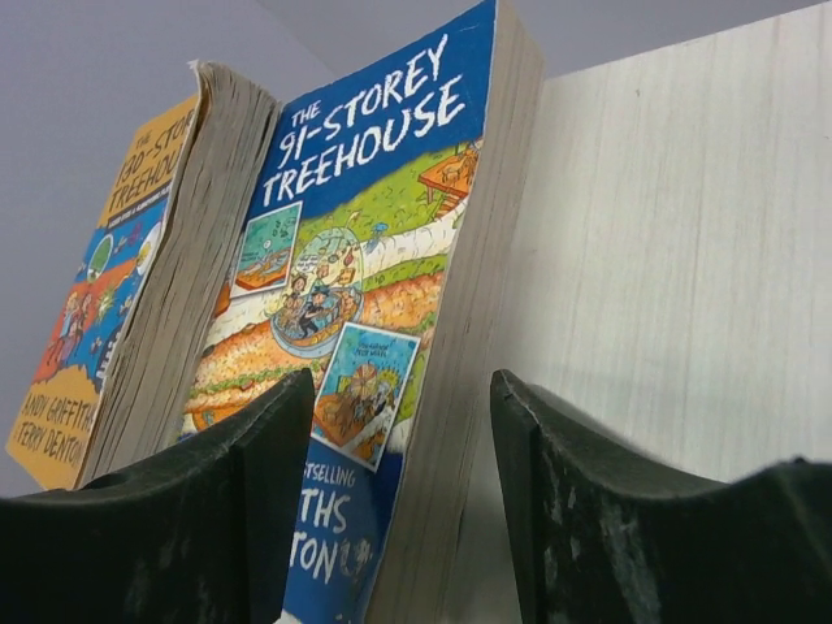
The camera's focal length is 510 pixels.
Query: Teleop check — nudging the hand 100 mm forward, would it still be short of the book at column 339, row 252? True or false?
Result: false
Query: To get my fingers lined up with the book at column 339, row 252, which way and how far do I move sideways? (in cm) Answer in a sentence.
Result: The horizontal offset in the image from the tool tip to the book at column 339, row 252 is 2.3 cm to the left.
